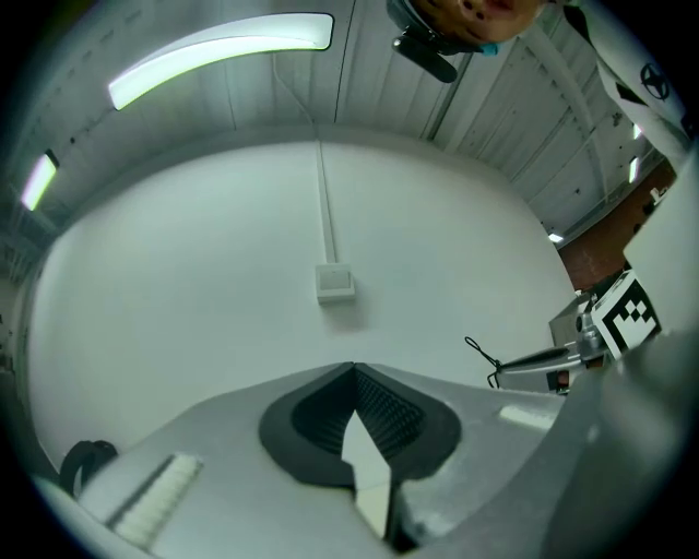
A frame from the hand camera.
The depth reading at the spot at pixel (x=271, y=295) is 37.1 cm.
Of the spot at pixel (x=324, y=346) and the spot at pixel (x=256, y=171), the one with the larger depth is the spot at pixel (x=256, y=171).
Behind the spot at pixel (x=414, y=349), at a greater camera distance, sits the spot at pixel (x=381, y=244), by 11.0 cm.
